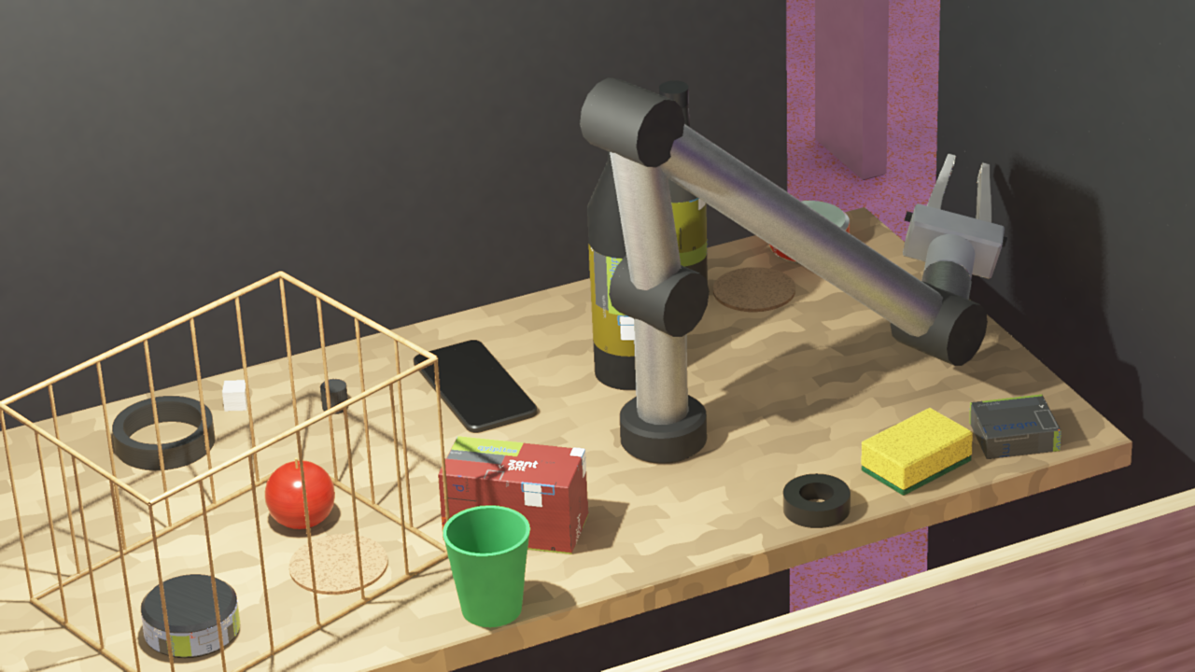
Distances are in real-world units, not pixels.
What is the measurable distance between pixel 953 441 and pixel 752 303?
0.359 meters

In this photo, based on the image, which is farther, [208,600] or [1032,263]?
[1032,263]

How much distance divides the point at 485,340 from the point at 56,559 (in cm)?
59.5

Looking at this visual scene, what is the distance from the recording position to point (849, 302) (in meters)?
3.111

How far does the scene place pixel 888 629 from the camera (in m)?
2.411

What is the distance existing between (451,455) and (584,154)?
2.220ft

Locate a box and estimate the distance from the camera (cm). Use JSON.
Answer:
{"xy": [1015, 427], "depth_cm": 285.5}

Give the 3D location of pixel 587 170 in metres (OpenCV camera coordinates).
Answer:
(-0.011, -0.184, 3.360)

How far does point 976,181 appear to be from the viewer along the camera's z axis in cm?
323.8

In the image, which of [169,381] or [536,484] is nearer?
[536,484]

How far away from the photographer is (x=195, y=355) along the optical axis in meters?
2.743

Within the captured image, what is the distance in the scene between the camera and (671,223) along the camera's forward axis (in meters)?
2.755

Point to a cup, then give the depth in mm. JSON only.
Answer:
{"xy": [488, 563], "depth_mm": 2608}

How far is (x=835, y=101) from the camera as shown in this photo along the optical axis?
15.954 ft

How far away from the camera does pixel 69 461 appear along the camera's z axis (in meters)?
2.910

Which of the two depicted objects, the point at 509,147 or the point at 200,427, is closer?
the point at 200,427

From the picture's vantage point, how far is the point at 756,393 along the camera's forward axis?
2.968m

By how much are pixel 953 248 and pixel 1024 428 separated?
21.8 centimetres

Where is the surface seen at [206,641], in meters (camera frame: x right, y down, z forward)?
(-0.340, 0.266, 2.625)
